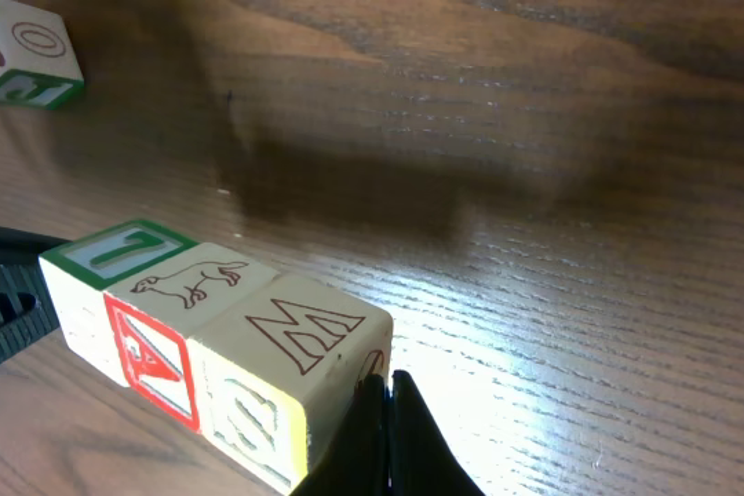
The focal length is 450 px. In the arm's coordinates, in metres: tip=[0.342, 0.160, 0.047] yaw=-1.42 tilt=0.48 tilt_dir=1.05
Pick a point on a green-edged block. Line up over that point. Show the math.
Green-edged block: at (25, 88)
Going straight down, the gripper lands at: (443, 329)
Gap right in the image ≈ -0.172 m
Gap up in the image ≈ 0.086 m
Image right, in the arm's axes = (cos(yaw), sin(yaw)) = (cos(-1.42), sin(-1.42)) = (0.150, -0.989)
Image up, in the arm's axes = (-sin(yaw), cos(yaw)) = (0.989, 0.150)
Move = gap right × image right + gap up × image up = -0.172 × (0.150, -0.989) + 0.086 × (0.989, 0.150) = (0.059, 0.183) m
Goal = tip + move = (0.342, 0.160) + (0.059, 0.183) = (0.401, 0.343) m
Length of the move = √(0.059² + 0.183²) = 0.192 m
Already lined up (within 0.02 m)? 0.192 ≥ 0.02, so no
